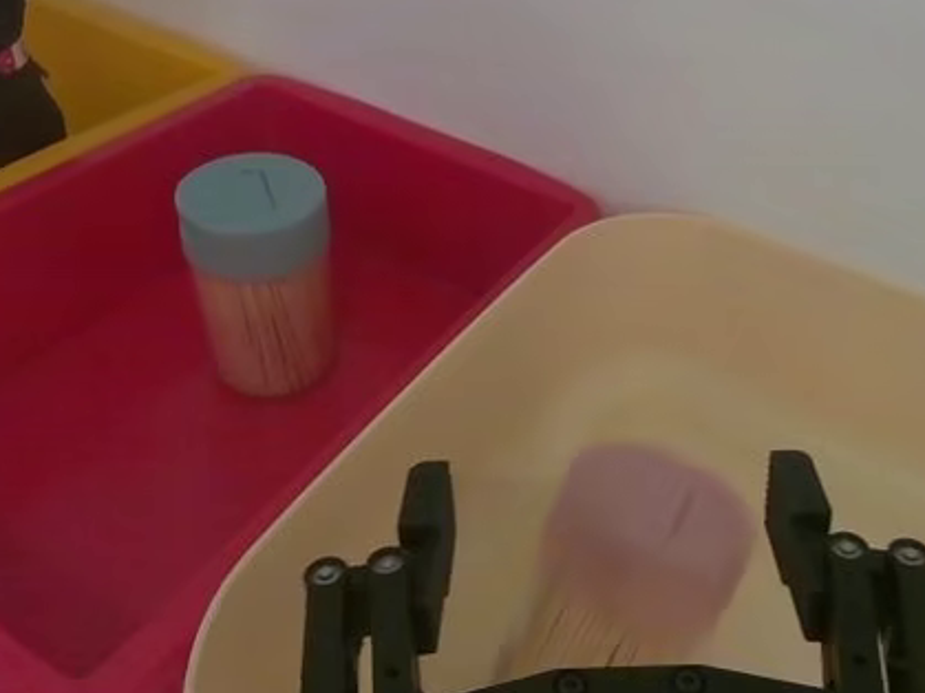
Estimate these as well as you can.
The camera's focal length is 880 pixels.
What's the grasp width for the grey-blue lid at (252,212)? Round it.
roughly 5 cm
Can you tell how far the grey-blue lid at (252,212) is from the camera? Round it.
The camera is 29 cm from the grey-blue lid at (252,212).
